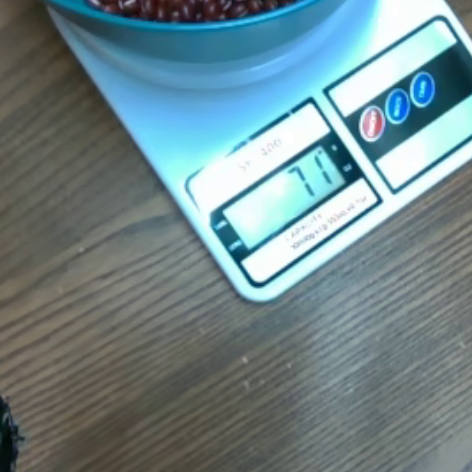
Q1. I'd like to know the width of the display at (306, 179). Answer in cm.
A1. Approximately 2.0 cm.

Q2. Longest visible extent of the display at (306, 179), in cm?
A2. Approximately 5.1 cm.

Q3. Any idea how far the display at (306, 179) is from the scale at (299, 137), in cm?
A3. Approximately 1.9 cm.

